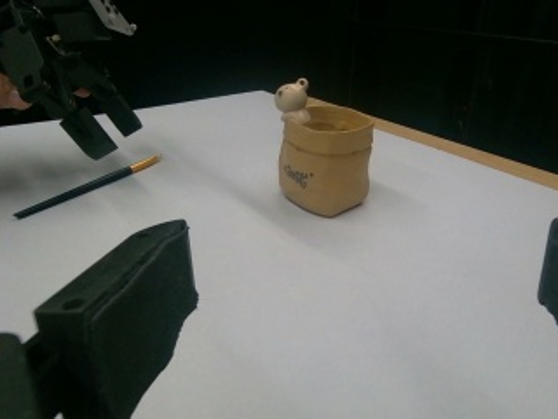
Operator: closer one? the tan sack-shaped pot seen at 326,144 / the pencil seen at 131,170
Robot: The tan sack-shaped pot.
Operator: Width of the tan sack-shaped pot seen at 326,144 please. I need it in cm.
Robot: 7.6 cm.
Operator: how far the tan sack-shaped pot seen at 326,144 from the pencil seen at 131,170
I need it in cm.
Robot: 22.1 cm.
